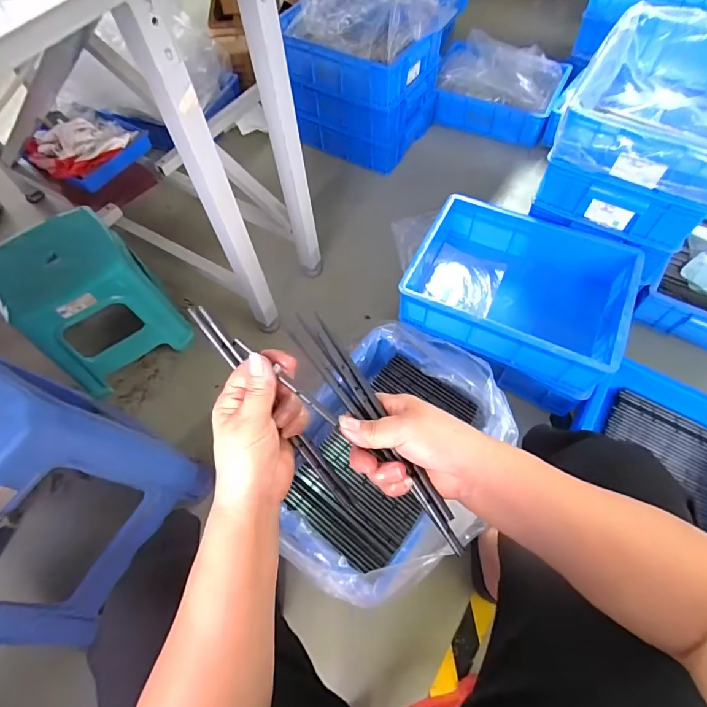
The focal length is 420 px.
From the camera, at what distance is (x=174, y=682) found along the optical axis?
28.2 centimetres

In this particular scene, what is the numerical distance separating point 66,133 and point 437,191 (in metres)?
1.025

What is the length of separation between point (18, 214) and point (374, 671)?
62.23 inches

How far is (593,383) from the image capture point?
2.561 ft

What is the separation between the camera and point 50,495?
89.6cm

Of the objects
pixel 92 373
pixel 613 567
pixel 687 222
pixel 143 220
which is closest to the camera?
pixel 613 567

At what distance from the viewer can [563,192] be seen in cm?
90.0

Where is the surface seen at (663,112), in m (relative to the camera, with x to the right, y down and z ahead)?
(0.686, -0.535, 0.934)

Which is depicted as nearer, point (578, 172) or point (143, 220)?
point (578, 172)

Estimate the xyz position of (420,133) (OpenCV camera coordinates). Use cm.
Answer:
(22.5, -73.6, 141.1)

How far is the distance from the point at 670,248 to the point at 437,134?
2.932 ft

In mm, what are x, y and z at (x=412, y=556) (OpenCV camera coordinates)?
(95, 327, 679)

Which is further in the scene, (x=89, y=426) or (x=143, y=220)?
(x=143, y=220)

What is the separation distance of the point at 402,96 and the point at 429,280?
600mm

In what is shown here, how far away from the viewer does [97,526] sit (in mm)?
891

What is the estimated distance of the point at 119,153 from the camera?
1.120 m

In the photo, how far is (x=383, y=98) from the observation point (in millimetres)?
1144

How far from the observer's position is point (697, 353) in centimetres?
104.9

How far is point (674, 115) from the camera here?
0.933 meters

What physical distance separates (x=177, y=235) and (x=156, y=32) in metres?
1.011

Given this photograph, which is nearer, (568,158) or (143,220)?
(568,158)

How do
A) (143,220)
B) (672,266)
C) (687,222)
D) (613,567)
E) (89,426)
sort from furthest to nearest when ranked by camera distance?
(143,220) → (672,266) → (687,222) → (89,426) → (613,567)

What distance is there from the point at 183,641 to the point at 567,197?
0.996 m
